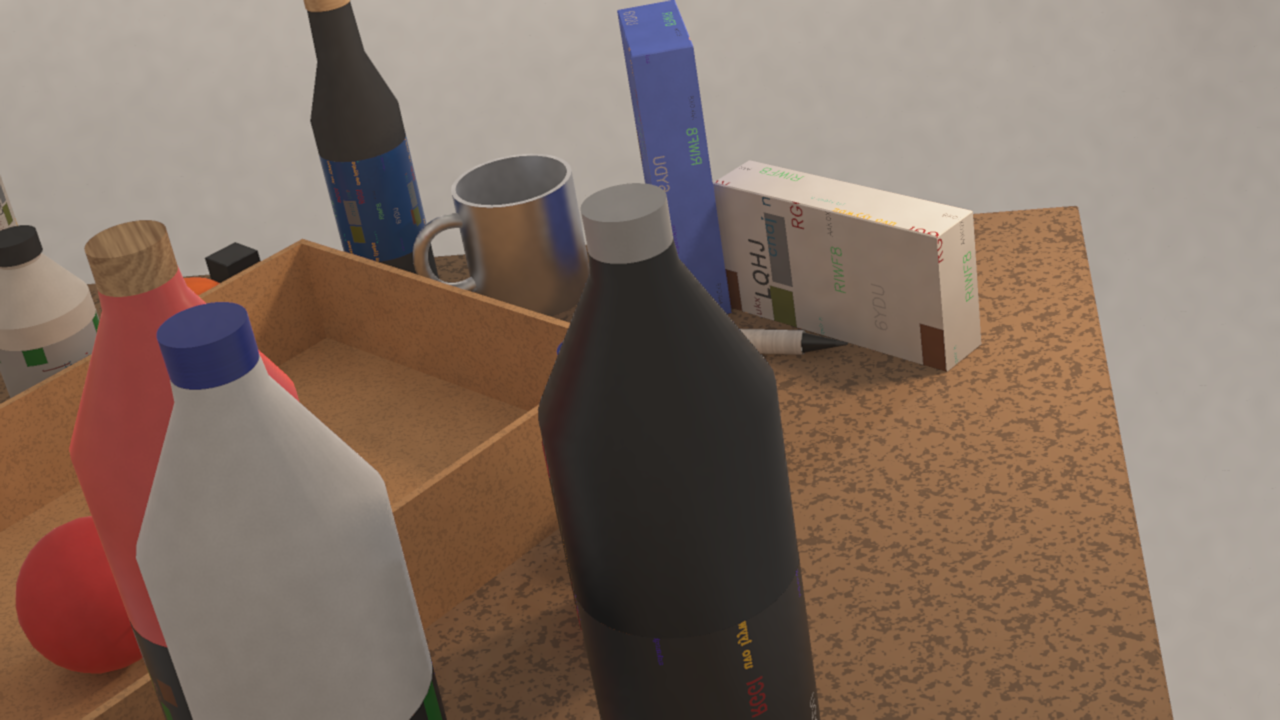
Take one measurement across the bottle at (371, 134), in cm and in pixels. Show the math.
Physical span: about 5.8 cm
Edge pixels: (317, 147), (403, 127)
Span in pixels = sqrt((403 - 317)^2 + (147 - 127)^2) = 88 px
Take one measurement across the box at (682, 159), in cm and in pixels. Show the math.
Physical span: about 4.2 cm
Edge pixels: (642, 166), (708, 155)
Span in pixels = sqrt((708 - 642)^2 + (166 - 155)^2) = 67 px
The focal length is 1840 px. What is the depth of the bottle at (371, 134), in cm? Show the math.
Depth = focal length * physical span / span in pixels = 1840 * 5.8 / 88 = 121.3 cm
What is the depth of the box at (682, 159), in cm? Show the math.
Depth = focal length * physical span / span in pixels = 1840 * 4.2 / 67 = 115.3 cm
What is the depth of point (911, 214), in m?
1.080
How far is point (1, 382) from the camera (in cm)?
126.9
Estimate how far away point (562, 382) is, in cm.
65.3
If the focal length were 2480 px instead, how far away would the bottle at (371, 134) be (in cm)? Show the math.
Depth = focal length * physical span / span in pixels = 2480 * 5.8 / 88 = 163.5 cm
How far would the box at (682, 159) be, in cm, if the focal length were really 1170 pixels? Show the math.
Depth = focal length * physical span / span in pixels = 1170 * 4.2 / 67 = 73.3 cm
